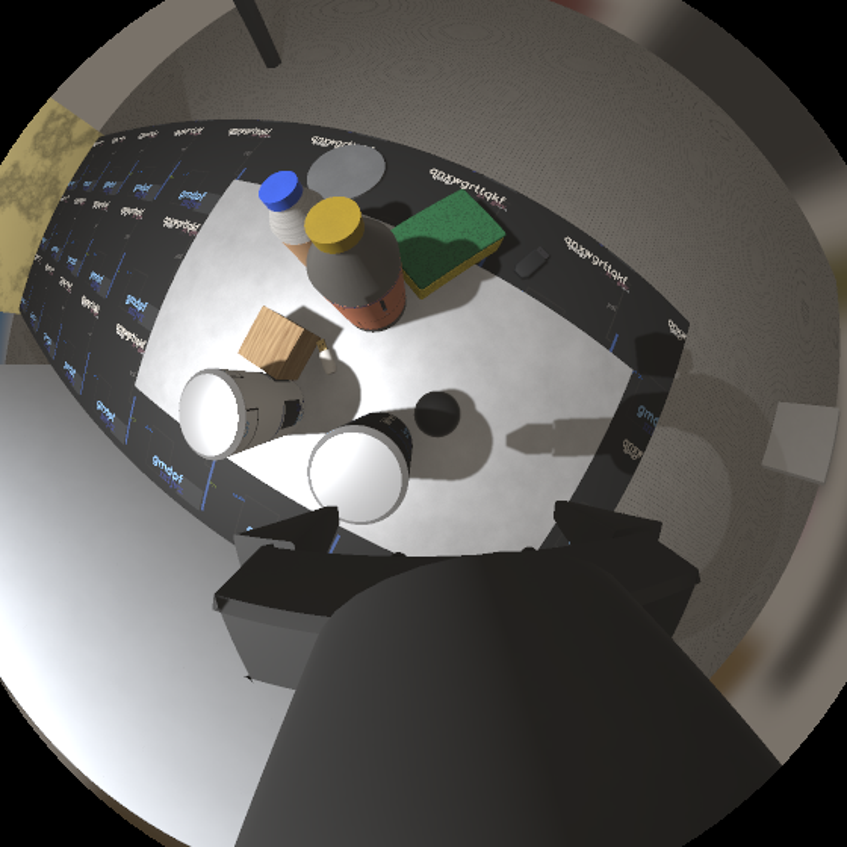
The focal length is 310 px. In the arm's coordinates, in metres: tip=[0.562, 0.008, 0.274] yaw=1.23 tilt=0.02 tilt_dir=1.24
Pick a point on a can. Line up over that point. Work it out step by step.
Can: at (362, 468)
Spot straight below the gripper: (432, 443)
Offset right in the picture ≈ -0.047 m
Offset up in the picture ≈ 0.006 m, ignoring height (the point only appears below the landing spot because of the viewpoint)
Picture right, in the arm's axes = (cos(yaw), sin(yaw)) = (cos(1.23), sin(1.23)) = (0.334, 0.942)
Picture up, in the arm's axes = (-sin(yaw), cos(yaw)) = (-0.942, 0.334)
Move = offset right * picture right + offset up * picture up = -0.047 * (0.334, 0.942) + 0.006 * (-0.942, 0.334) = (-0.021, -0.042) m
New position = tip + move = (0.562, 0.008) + (-0.021, -0.042) = (0.541, -0.034) m
Distance to move = sqrt((-0.021)^2 + (-0.042)^2) = 0.047 m
Lined up before moving (within 0.02 m)? 0.047 >= 0.02, so no
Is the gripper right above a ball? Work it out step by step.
Ball: at (437, 413)
Spot straight below the gripper: (432, 443)
Offset right in the picture ≈ 0.004 m
Offset up in the picture ≈ 0.032 m
Picture right, in the arm's axes = (cos(yaw), sin(yaw)) = (cos(1.23), sin(1.23)) = (0.334, 0.942)
Picture up, in the arm's axes = (-sin(yaw), cos(yaw)) = (-0.942, 0.334)
Move = offset right * picture right + offset up * picture up = 0.004 * (0.334, 0.942) + 0.032 * (-0.942, 0.334) = (-0.029, 0.014) m
New position = tip + move = (0.562, 0.008) + (-0.029, 0.014) = (0.533, 0.022) m
Distance to move = sqrt((-0.029)^2 + 0.014^2) = 0.032 m
Lined up (within 0.02 m)? 0.032 >= 0.02, so no
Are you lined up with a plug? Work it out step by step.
Plug: at (325, 357)
Spot straight below the gripper: (432, 443)
Offset right in the picture ≈ -0.102 m
Offset up in the picture ≈ 0.086 m
Picture right, in the arm's axes = (cos(yaw), sin(yaw)) = (cos(1.23), sin(1.23)) = (0.334, 0.942)
Picture up, in the arm's axes = (-sin(yaw), cos(yaw)) = (-0.942, 0.334)
Move = offset right * picture right + offset up * picture up = -0.102 * (0.334, 0.942) + 0.086 * (-0.942, 0.334) = (-0.115, -0.067) m
New position = tip + move = (0.562, 0.008) + (-0.115, -0.067) = (0.447, -0.059) m
Distance to move = sqrt((-0.115)^2 + (-0.067)^2) = 0.133 m
Lined up (within 0.02 m)? 0.133 >= 0.02, so no
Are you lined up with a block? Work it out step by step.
Block: at (279, 345)
Spot straight below the gripper: (432, 443)
Offset right in the picture ≈ -0.134 m
Offset up in the picture ≈ 0.095 m
Picture right, in the arm's axes = (cos(yaw), sin(yaw)) = (cos(1.23), sin(1.23)) = (0.334, 0.942)
Picture up, in the arm's axes = (-sin(yaw), cos(yaw)) = (-0.942, 0.334)
Move = offset right * picture right + offset up * picture up = -0.134 * (0.334, 0.942) + 0.095 * (-0.942, 0.334) = (-0.134, -0.094) m
New position = tip + move = (0.562, 0.008) + (-0.134, -0.094) = (0.428, -0.086) m
Distance to move = sqrt((-0.134)^2 + (-0.094)^2) = 0.164 m
Lined up (within 0.02 m)? 0.164 >= 0.02, so no
